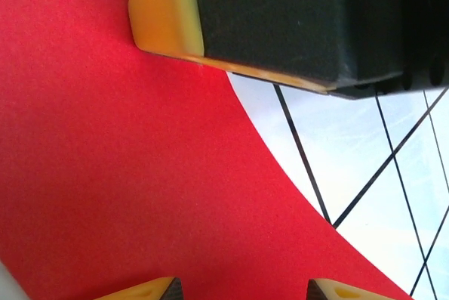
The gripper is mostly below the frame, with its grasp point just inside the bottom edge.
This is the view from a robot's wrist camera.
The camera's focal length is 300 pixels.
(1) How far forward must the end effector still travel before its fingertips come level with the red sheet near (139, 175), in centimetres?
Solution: 1.7 cm from the fingertips.
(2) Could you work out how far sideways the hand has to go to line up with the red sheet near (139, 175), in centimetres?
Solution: Approximately 3.3 cm to the left.
